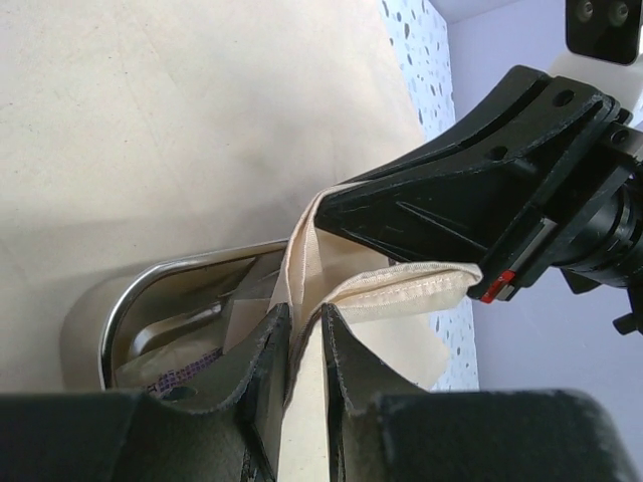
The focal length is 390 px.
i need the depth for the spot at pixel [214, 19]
I'd estimate 220 mm.
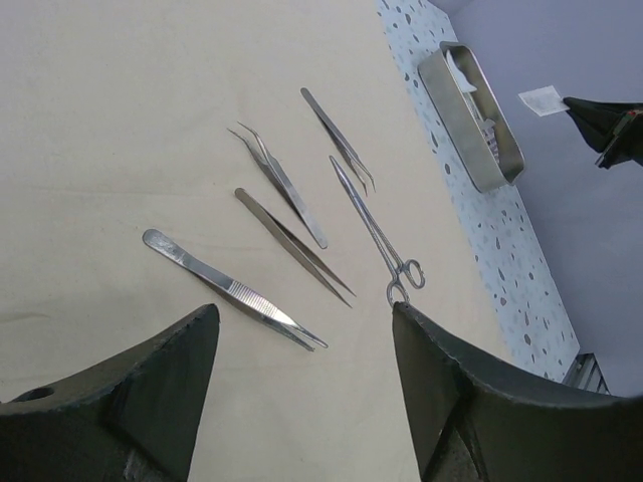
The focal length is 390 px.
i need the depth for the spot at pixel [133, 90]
I'd estimate 242 mm.
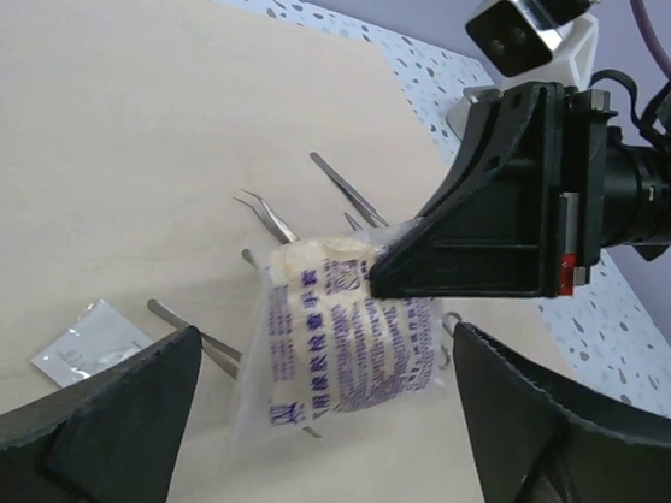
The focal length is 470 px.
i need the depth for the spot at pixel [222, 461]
I'd estimate 258 mm.
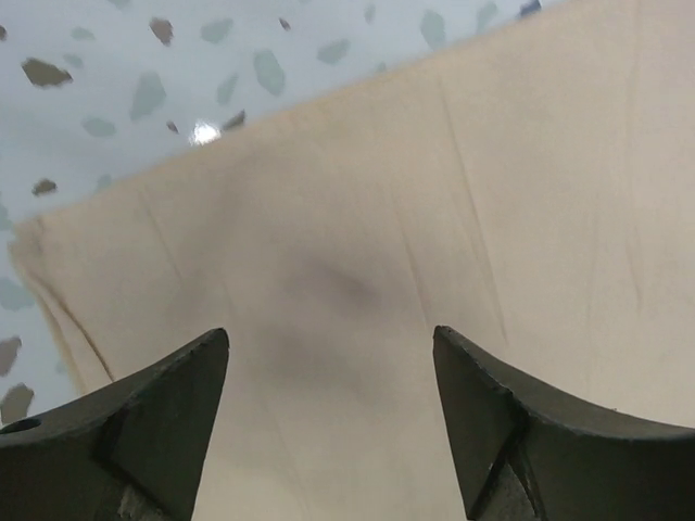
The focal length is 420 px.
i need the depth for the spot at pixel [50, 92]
I'd estimate 176 mm.
